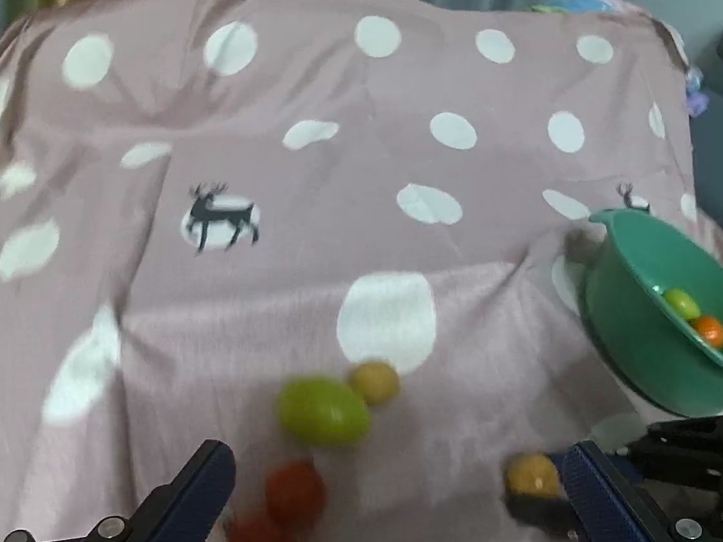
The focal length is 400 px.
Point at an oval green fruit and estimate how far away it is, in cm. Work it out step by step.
Position in the image: (322, 410)
Endpoints: (277, 410), (367, 410)
Apparent span = 367 - 277 = 90 px
True span ≈ 4.4 cm
Depth = focal length × true span / apparent span = 400 × 4.4 / 90 = 19.6 cm
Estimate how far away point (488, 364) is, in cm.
24.4
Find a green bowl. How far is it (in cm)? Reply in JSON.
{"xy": [644, 259], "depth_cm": 34.9}
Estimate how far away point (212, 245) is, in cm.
27.6
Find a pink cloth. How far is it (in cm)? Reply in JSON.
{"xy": [60, 279], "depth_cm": 21.5}
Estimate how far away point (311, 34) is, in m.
0.405
